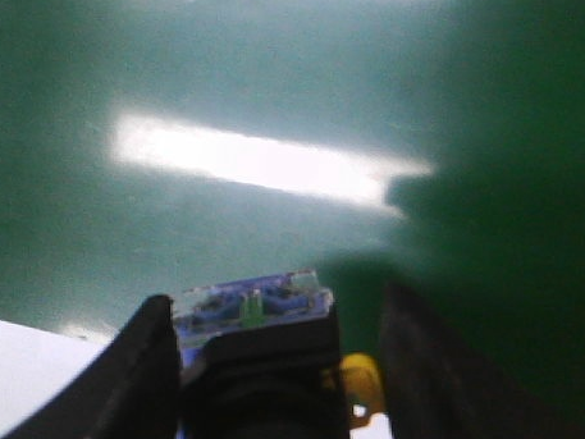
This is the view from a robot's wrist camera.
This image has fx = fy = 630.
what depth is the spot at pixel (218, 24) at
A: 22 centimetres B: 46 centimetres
A
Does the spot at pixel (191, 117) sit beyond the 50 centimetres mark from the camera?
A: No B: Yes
A
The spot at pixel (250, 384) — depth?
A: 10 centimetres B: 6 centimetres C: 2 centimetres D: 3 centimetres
A
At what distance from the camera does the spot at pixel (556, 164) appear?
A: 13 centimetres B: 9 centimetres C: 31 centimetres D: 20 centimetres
D
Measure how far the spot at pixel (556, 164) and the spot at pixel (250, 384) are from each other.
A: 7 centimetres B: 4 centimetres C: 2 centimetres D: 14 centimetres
D
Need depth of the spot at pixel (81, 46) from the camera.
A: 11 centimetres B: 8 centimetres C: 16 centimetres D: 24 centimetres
D
